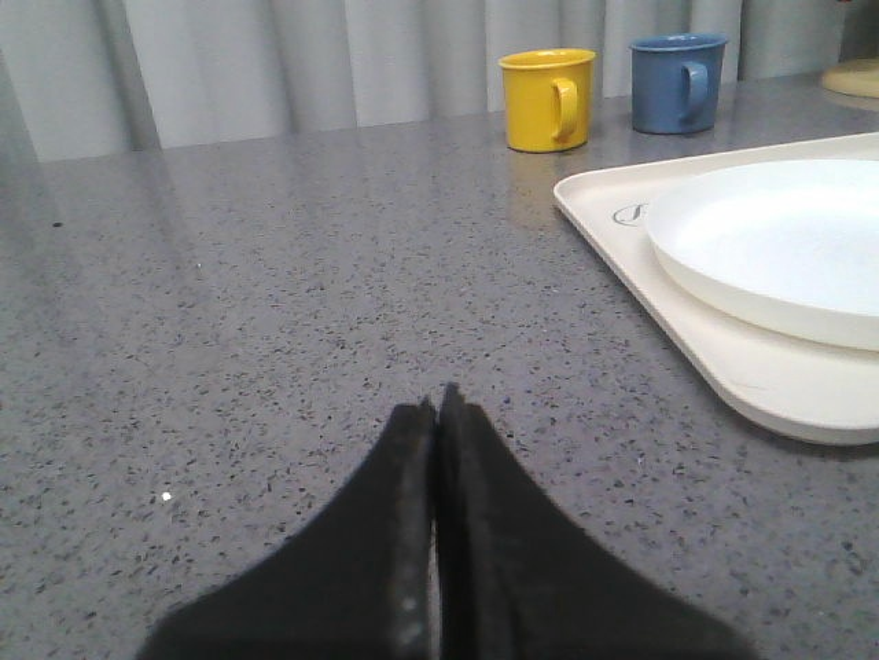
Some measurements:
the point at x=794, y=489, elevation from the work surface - 0.0 cm.
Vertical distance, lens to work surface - 15.0 cm.
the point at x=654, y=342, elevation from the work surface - 0.0 cm.
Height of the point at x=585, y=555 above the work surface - 9.1 cm.
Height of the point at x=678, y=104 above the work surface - 2.4 cm.
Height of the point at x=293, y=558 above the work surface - 9.5 cm.
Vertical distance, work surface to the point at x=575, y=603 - 9.5 cm.
